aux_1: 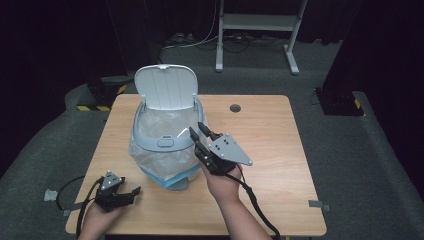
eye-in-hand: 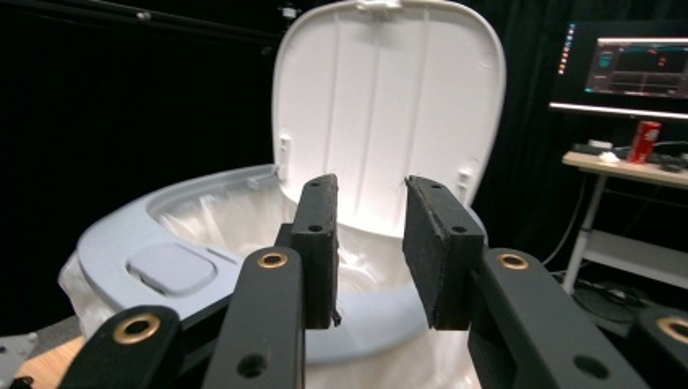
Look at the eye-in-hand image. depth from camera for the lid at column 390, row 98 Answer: 23.4 cm.
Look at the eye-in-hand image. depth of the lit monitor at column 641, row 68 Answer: 136.0 cm.
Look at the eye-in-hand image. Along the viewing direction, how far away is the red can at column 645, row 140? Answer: 118.0 cm.
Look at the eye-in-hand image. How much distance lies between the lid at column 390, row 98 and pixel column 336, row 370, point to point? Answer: 17.5 cm.
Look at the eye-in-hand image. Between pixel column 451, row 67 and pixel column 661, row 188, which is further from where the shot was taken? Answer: Pixel column 661, row 188.
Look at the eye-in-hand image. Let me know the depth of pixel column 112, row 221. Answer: 17.6 cm.
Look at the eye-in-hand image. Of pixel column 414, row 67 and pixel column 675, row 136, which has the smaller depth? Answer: Pixel column 414, row 67.
